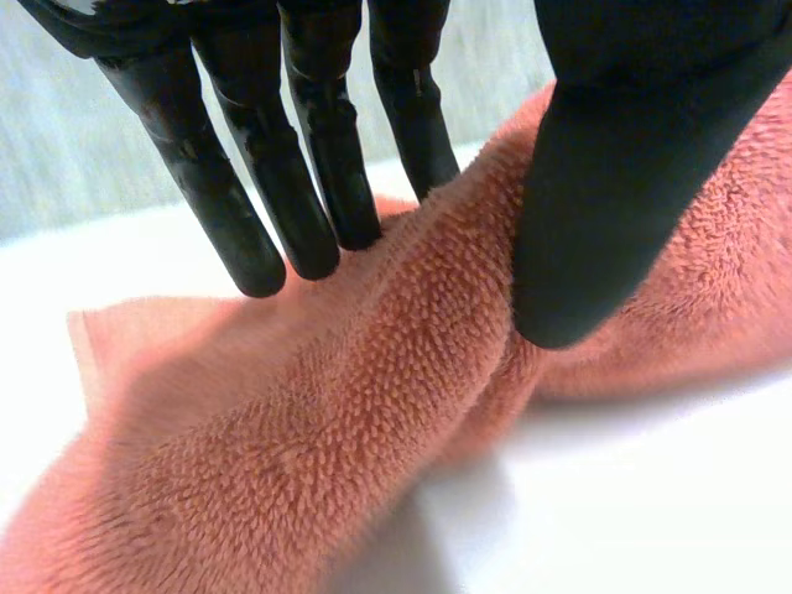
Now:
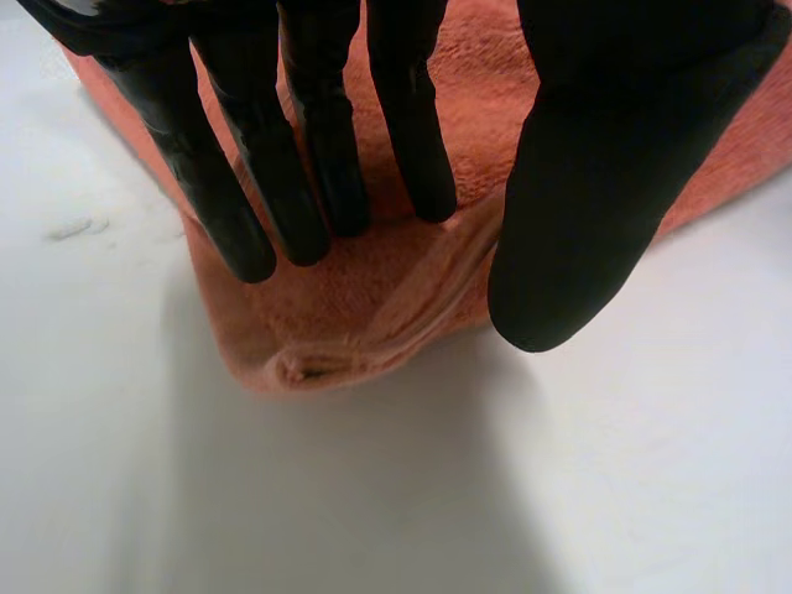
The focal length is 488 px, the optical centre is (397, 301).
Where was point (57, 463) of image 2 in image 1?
out of view
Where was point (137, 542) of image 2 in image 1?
out of view
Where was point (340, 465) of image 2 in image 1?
out of view
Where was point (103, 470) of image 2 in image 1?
out of view
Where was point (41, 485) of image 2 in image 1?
out of view
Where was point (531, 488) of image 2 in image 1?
out of view
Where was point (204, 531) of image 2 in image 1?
out of view
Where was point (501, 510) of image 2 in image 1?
out of view
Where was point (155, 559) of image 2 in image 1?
out of view
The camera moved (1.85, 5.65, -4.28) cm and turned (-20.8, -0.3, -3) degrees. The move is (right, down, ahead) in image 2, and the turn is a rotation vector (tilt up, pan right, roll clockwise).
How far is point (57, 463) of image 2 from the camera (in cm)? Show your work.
Same point in image 1: out of view, so can't triangulate
Depth by eye ≈ 14.4 cm
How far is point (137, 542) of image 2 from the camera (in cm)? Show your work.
Same point in image 1: out of view, so can't triangulate
Depth by eye ≈ 13.2 cm
